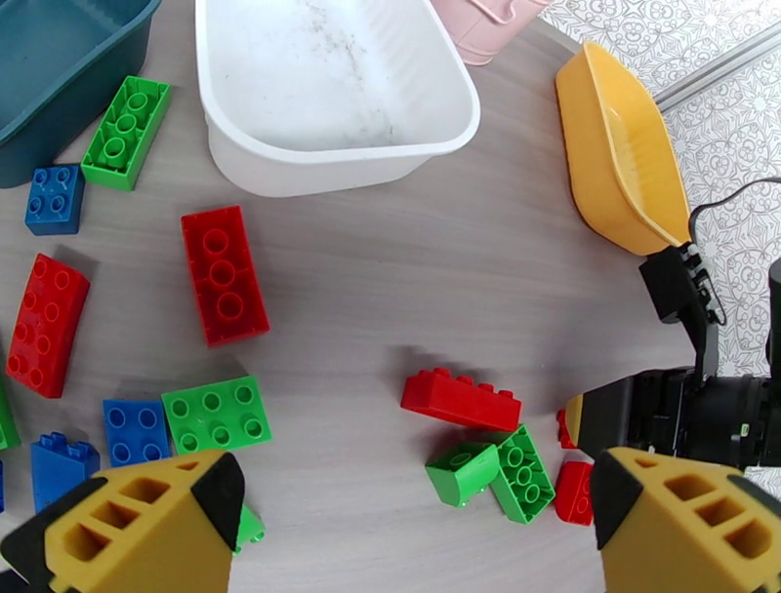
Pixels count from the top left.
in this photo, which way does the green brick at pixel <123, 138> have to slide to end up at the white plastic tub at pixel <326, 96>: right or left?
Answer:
right
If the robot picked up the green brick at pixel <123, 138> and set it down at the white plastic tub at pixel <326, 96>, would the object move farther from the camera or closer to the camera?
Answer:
farther
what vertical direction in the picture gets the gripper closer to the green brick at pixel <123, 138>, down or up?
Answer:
up
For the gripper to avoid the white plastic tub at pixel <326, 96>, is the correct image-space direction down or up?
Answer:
down
